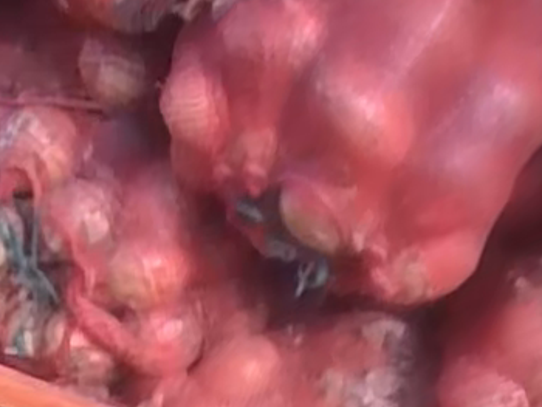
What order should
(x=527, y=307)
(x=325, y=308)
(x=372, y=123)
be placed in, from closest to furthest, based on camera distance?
1. (x=372, y=123)
2. (x=527, y=307)
3. (x=325, y=308)

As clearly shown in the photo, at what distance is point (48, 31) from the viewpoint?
103.0 centimetres

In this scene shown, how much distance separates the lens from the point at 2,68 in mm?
1105

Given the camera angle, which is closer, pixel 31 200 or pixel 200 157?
pixel 200 157

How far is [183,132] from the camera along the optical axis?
3.156ft

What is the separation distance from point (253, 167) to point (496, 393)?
304mm

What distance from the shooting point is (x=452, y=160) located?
35.55 inches

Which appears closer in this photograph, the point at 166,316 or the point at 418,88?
the point at 418,88

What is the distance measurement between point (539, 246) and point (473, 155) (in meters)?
0.18

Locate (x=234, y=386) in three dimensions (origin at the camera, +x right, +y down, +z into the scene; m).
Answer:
(-0.036, 0.179, 1.042)

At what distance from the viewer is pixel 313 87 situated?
0.88 m

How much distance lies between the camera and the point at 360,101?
34.43 inches

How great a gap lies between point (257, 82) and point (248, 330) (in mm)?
287

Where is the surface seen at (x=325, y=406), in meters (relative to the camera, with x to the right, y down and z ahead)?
(0.054, 0.198, 1.037)

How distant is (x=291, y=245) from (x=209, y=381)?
0.18m

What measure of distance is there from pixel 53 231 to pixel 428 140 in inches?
14.63

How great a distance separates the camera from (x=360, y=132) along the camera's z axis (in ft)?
2.88

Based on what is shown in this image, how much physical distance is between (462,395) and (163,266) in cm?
30.3

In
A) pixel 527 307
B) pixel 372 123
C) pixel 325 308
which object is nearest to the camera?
pixel 372 123

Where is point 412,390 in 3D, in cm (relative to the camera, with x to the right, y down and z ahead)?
(14.4, 19.0, 107.4)

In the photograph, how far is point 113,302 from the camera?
101.8cm

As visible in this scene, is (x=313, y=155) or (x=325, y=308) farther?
(x=325, y=308)

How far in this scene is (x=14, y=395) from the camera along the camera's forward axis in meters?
0.86
